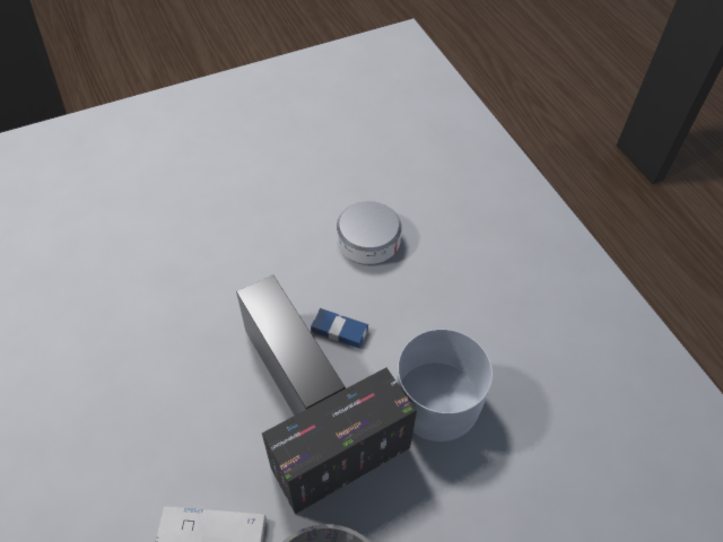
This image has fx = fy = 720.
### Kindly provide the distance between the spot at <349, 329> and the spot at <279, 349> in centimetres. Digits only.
12.7

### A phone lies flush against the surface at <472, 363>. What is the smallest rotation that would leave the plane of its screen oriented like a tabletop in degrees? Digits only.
89

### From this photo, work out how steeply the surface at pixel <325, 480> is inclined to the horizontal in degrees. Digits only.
90

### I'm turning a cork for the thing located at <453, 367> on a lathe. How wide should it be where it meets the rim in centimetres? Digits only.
9.8

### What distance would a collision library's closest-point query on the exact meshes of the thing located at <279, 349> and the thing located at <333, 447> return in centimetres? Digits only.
0.5

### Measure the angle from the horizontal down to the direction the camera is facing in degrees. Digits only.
54

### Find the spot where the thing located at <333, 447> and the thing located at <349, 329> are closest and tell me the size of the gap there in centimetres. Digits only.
8.0

